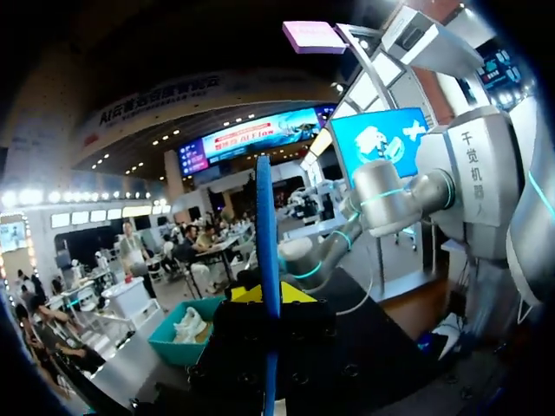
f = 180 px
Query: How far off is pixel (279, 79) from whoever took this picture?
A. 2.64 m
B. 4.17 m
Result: B
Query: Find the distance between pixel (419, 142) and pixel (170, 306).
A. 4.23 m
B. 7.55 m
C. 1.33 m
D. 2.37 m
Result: A
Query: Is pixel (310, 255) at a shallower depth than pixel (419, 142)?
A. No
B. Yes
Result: B
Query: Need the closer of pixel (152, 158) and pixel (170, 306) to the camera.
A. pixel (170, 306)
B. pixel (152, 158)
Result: A
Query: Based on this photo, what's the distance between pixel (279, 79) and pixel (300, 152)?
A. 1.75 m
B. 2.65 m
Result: B
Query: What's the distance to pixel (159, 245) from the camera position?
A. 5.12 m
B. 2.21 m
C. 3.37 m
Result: A
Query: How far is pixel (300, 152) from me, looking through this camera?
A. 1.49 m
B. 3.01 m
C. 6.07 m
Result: C
